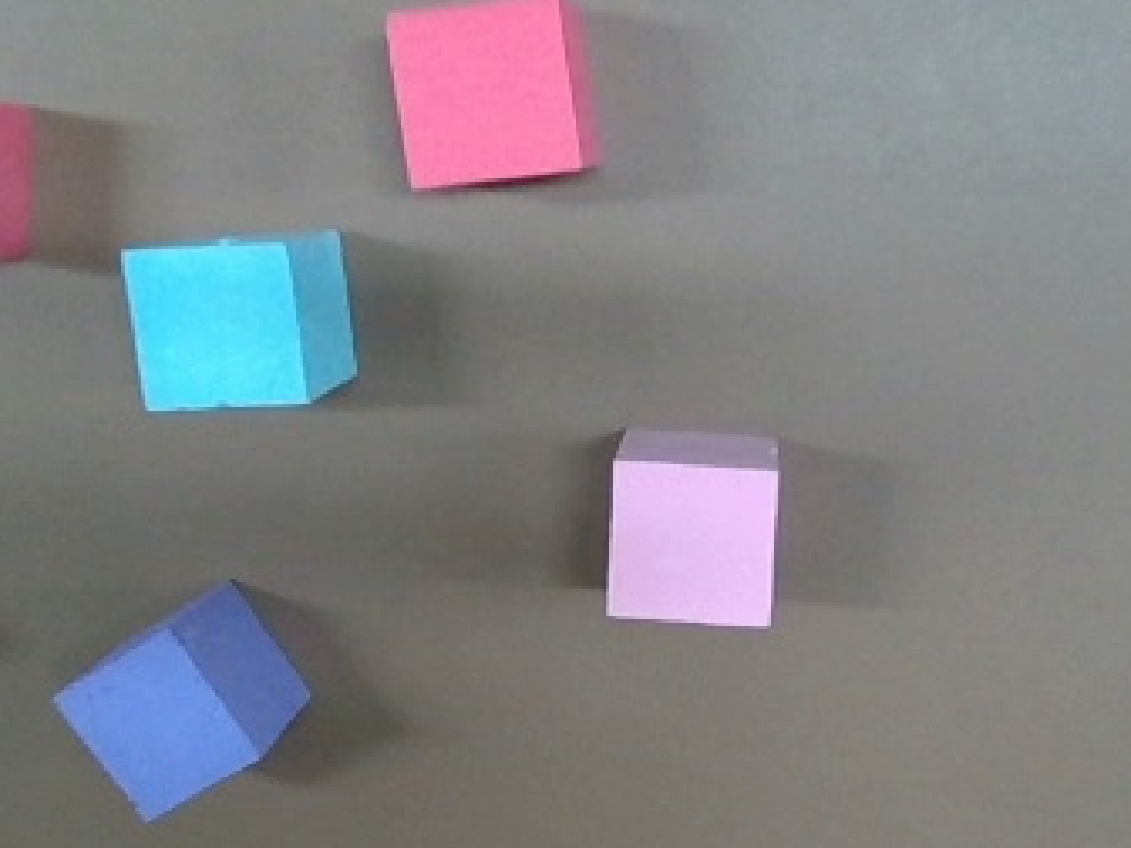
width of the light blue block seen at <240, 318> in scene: 75mm.
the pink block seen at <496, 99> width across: 65mm.
